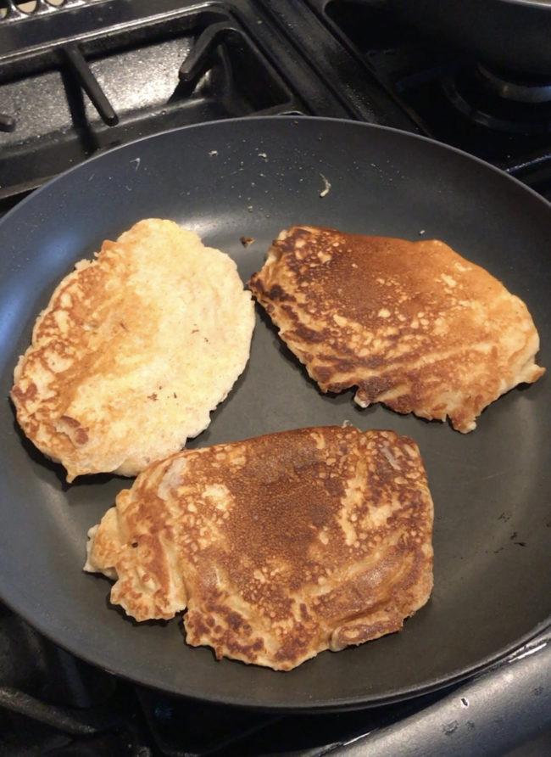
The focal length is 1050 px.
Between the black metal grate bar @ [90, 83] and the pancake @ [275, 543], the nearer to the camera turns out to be the pancake.
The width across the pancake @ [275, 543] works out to eleven centimetres.
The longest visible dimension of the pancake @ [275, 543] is sixteen centimetres.
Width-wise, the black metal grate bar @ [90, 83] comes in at one centimetre.
